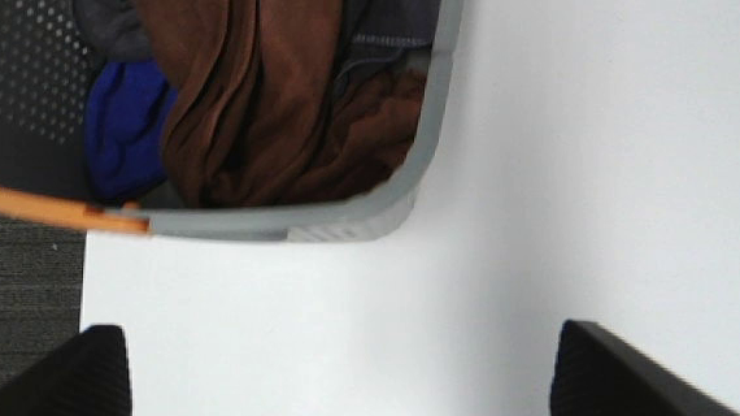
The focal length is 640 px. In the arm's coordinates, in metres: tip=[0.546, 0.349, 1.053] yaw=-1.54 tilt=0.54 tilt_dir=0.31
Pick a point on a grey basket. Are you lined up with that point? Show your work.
Grey basket: pixel (429, 112)
Where the gripper would land: (407, 320)
Error right in the image ≈ 0.017 m
Error up in the image ≈ 0.095 m
Image right, in the arm's axes = (cos(yaw), sin(yaw)) = (cos(-1.54), sin(-1.54)) = (0.031, -1.000)
Image up, in the arm's axes = (-sin(yaw), cos(yaw)) = (1.000, 0.031)
Move = error right × image right + error up × image up = 0.017 × (0.031, -1.000) + 0.095 × (1.000, 0.031) = (0.096, -0.014) m
Goal = tip + move = (0.546, 0.349) + (0.096, -0.014) = (0.642, 0.335) m
Distance to move = √(0.096² + (-0.014)²) = 0.097 m
Lined up (within 0.02 m)? 0.097 ≥ 0.02, so no
